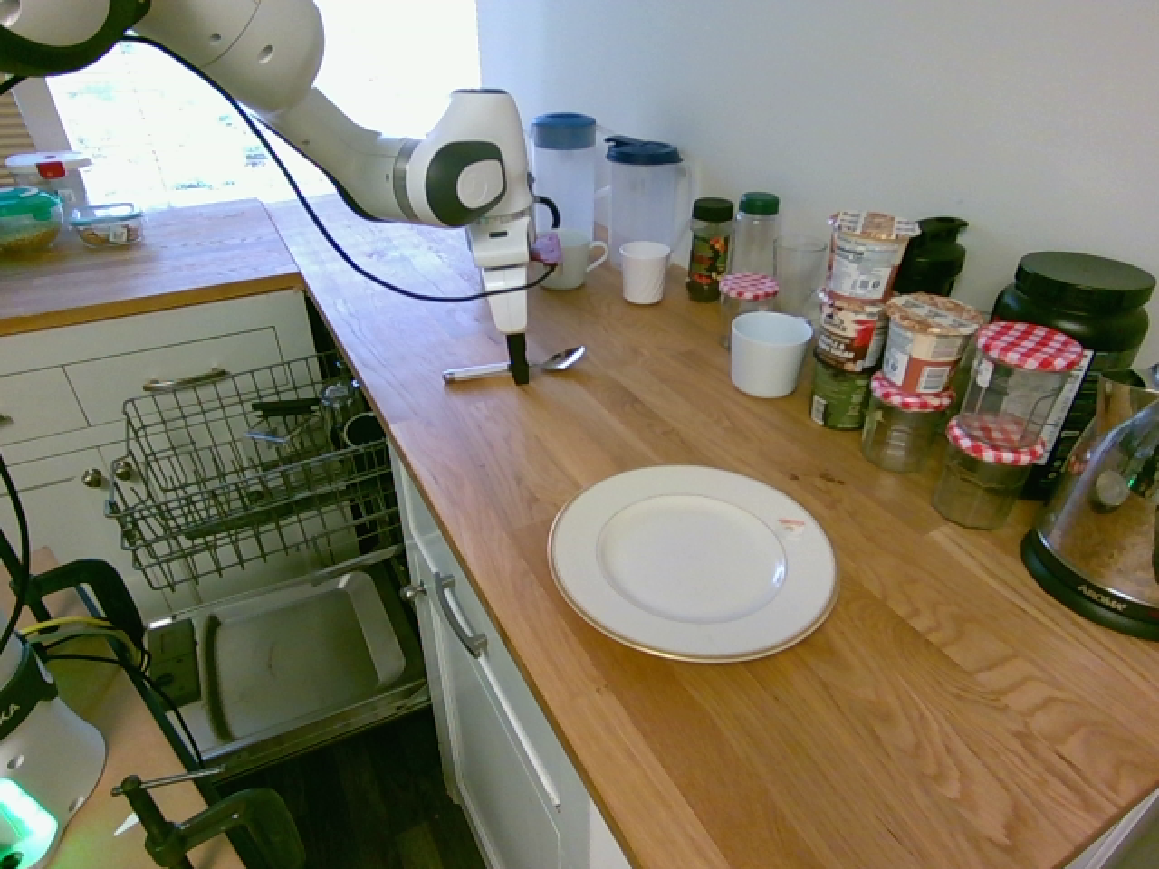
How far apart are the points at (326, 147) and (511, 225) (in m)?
0.210
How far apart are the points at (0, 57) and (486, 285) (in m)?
0.463
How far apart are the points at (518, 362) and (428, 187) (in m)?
0.262
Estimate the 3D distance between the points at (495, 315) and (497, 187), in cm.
14.2
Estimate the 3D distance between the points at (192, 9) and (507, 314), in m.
0.405
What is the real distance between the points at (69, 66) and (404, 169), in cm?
33.4
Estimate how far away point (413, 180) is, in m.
0.698
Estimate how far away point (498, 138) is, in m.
0.748
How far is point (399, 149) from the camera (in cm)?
71.4
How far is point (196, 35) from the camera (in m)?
0.487
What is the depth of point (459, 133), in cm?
71.2
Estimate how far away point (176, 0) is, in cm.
46.4
